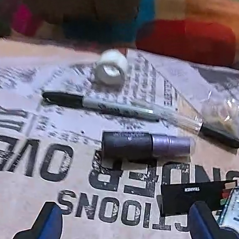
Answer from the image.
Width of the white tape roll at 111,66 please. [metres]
0.037
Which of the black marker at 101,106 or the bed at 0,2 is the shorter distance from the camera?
black marker
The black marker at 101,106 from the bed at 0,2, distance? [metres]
0.442
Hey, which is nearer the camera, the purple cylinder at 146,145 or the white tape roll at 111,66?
purple cylinder
